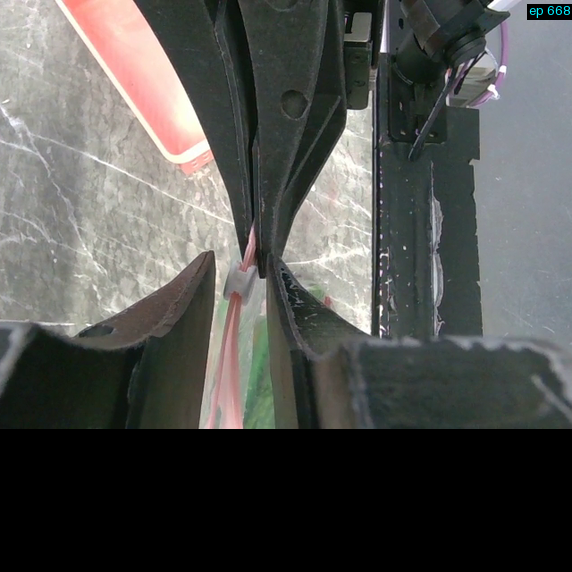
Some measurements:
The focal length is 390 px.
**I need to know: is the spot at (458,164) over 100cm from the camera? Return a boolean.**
False

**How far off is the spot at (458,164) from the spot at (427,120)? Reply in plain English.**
Around 6.8cm, point to point.

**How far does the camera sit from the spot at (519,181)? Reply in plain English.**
It's about 48.6cm away.

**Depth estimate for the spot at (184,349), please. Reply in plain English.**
8.4cm from the camera.

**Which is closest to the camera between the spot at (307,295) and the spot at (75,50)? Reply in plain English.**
That's the spot at (307,295).

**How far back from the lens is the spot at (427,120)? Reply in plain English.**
Estimated at 46.4cm.

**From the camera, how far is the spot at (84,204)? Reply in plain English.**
About 43.0cm from the camera.

